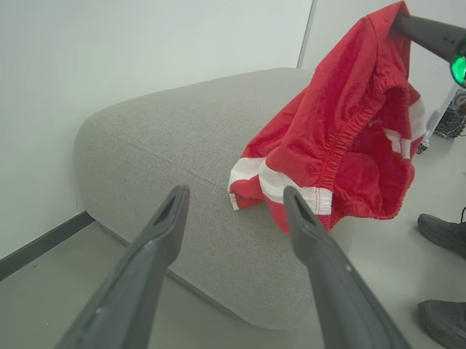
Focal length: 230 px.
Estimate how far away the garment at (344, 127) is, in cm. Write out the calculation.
Real span ≈ 15.3 cm
Endpoints: (302, 90), (409, 185)
Apparent span = sqrt((409 - 302)^2 + (185 - 90)^2) = 143 px
Distance from the camera = focal length * real span / apparent span = 230 * 15.3 / 143 = 24.6 cm
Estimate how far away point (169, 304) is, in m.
0.50
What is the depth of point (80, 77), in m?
0.47
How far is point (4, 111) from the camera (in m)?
0.38
